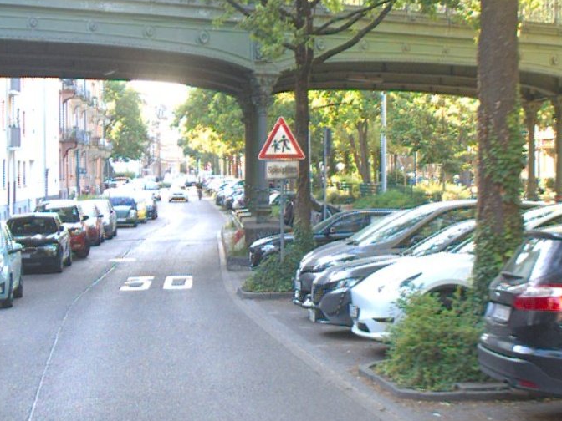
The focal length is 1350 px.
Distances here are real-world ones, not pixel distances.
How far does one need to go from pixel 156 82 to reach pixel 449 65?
381 inches

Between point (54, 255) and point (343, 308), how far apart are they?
17.6m

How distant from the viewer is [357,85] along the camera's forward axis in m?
50.9

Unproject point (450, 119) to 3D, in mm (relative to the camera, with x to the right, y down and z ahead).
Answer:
(7985, -4144, 64495)

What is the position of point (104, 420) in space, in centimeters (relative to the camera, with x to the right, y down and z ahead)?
(-138, 158, 1053)

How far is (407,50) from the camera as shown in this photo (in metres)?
38.4

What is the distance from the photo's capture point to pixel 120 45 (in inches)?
1269

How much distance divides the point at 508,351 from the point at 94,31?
23168 millimetres

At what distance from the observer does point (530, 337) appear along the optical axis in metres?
9.68

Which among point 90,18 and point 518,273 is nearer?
point 518,273

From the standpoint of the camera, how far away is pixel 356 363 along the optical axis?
45.4 feet

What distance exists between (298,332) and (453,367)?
221 inches

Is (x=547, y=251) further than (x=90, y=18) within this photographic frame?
No

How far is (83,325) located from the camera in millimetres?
19415

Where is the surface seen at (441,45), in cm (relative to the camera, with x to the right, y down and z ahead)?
(459, -453, 3923)

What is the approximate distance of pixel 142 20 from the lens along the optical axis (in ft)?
107

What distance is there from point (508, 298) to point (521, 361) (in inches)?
26.3

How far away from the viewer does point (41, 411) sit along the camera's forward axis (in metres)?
11.0

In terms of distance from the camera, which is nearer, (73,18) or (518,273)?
(518,273)

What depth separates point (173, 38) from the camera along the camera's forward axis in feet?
109

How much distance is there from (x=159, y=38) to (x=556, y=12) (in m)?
14.9
